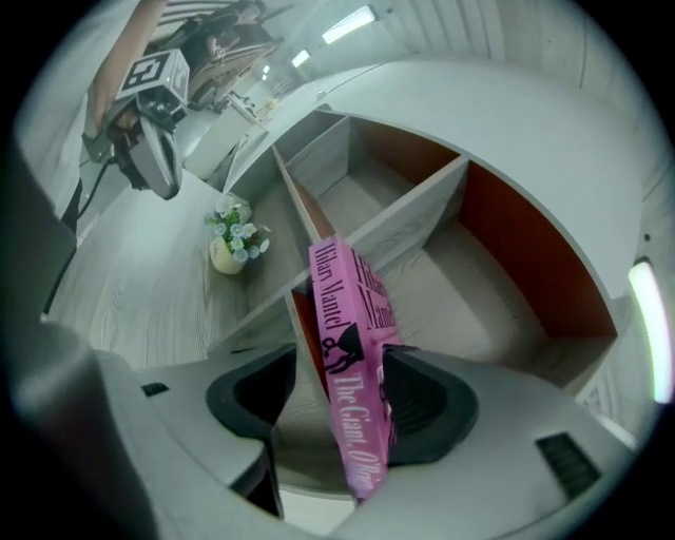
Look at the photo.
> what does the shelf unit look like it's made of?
wood or wood-look board
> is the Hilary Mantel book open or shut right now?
shut
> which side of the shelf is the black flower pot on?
The flower pot is cream, not black, and it's on the left side of the shelf.
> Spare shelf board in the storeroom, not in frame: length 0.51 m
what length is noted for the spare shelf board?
0.51 m
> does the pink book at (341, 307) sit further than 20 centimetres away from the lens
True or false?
False
